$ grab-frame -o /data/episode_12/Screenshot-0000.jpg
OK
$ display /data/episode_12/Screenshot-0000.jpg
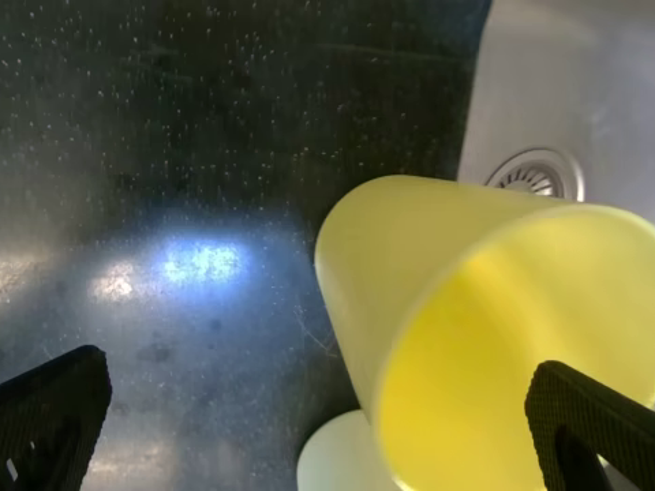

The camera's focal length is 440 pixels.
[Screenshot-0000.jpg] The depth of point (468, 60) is 16 cm.
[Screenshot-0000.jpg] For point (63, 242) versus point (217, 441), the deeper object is point (217, 441).
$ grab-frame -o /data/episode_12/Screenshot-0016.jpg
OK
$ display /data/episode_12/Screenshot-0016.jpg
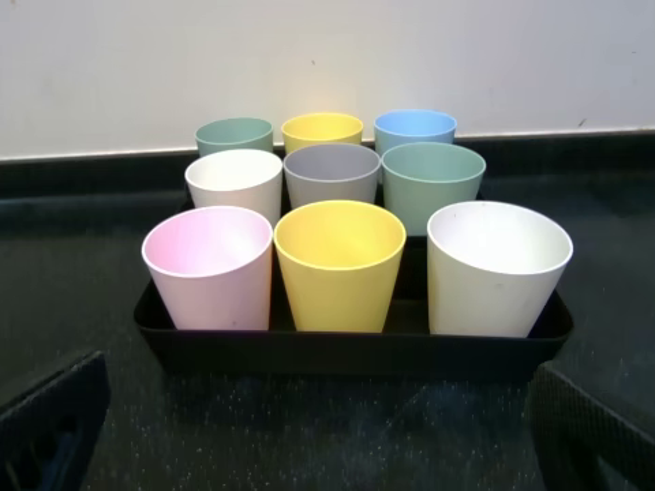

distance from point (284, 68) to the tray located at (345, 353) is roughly 30 cm
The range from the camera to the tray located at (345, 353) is 27 cm.
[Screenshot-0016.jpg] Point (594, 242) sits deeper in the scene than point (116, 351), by 10 cm.
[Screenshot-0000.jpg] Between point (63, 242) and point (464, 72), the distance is 15 cm.
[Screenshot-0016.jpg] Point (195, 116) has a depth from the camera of 46 cm.
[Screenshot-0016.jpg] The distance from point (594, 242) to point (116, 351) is 40 cm.
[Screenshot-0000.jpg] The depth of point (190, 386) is 17 cm.
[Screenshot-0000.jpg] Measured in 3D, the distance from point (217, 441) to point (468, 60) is 18 cm.
